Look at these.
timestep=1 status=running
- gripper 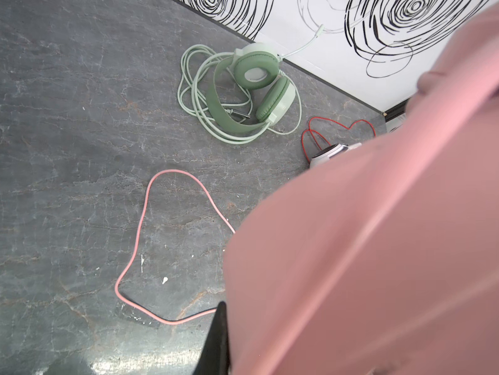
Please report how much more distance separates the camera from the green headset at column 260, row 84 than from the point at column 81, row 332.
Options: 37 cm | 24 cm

24 cm

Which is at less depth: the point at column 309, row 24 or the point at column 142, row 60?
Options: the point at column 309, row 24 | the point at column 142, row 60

the point at column 142, row 60

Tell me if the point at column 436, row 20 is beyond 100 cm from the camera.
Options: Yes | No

No

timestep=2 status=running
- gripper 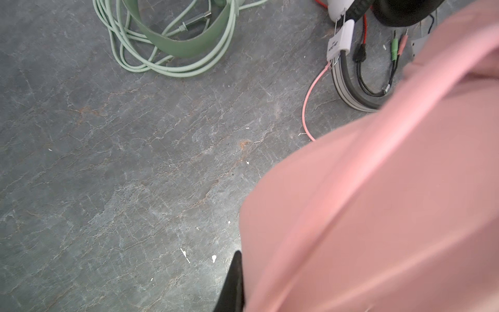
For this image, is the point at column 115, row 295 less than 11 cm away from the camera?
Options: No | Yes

No

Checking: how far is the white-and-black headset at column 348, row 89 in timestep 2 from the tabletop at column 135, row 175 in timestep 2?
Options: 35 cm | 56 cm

35 cm

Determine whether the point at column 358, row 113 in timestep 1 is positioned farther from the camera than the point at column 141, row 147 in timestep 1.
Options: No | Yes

Yes

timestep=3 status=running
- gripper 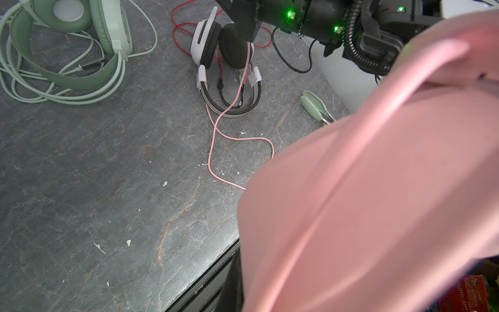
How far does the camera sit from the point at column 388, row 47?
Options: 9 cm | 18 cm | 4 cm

18 cm

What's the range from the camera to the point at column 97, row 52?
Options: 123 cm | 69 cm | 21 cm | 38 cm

38 cm

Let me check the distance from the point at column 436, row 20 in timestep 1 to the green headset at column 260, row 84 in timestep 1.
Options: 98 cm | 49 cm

49 cm

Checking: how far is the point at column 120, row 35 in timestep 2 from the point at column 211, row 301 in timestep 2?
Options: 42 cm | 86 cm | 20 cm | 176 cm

42 cm

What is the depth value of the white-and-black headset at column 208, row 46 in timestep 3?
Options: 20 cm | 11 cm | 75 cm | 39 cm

39 cm

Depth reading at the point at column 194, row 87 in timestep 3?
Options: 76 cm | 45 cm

45 cm

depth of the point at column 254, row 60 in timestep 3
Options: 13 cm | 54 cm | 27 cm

54 cm

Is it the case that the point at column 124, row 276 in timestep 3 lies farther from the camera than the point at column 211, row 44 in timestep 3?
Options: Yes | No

No

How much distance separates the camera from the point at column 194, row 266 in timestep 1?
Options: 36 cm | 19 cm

36 cm

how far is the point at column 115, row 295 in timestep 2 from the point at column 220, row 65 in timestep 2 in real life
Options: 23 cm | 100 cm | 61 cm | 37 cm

37 cm

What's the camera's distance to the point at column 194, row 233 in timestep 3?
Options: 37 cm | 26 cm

37 cm

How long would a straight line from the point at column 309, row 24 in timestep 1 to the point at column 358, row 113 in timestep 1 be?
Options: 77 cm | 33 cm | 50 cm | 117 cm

33 cm

